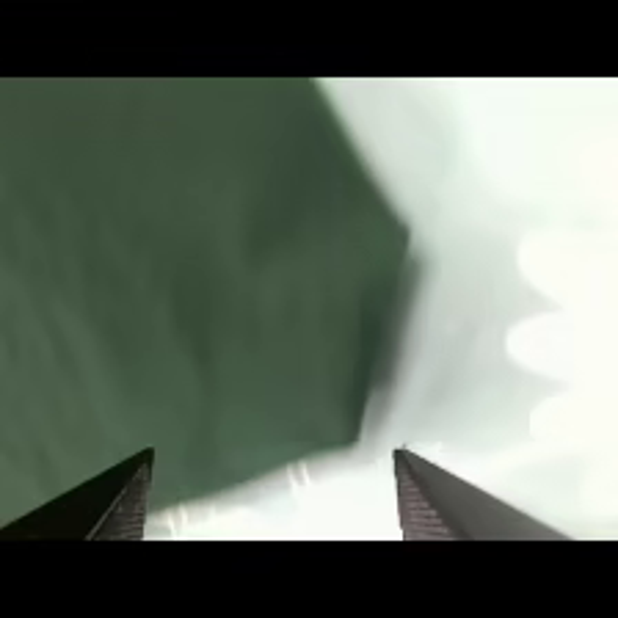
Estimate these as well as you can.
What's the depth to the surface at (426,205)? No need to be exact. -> 0.15m
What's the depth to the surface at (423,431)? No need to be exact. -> 0.19m
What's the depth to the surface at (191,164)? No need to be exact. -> 0.18m
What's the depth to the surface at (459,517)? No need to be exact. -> 0.15m
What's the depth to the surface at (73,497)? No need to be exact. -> 0.15m
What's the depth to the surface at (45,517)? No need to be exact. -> 0.14m
